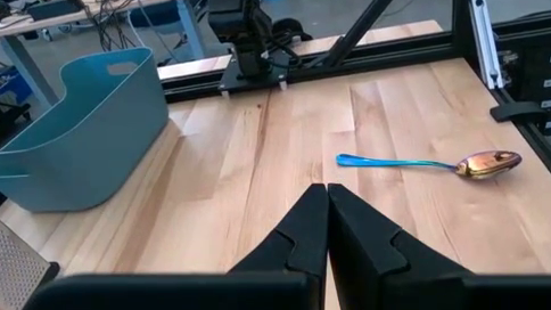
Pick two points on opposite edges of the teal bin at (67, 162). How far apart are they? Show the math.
Real span ≈ 26.1 cm
Edge pixels: (1, 191), (159, 81)
Span in pixels = √((159 − 1)² + (191 − 81)²) = 193 px
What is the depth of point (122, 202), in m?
0.490
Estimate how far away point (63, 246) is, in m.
0.444
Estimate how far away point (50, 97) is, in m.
2.776
